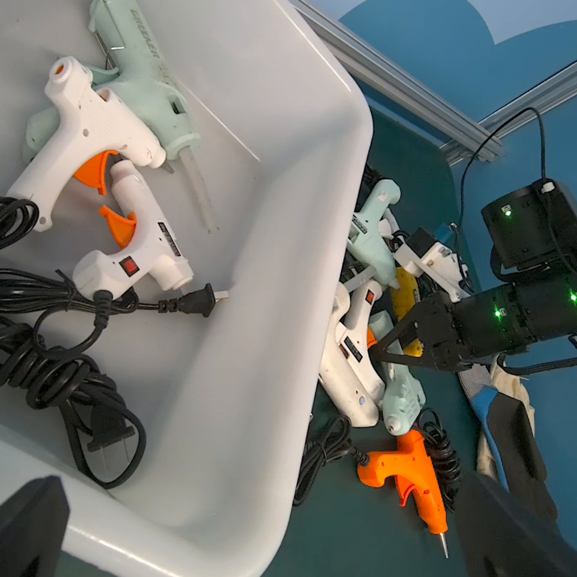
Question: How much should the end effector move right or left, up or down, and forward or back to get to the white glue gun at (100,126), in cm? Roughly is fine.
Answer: 11 cm left, 4 cm up, 21 cm forward.

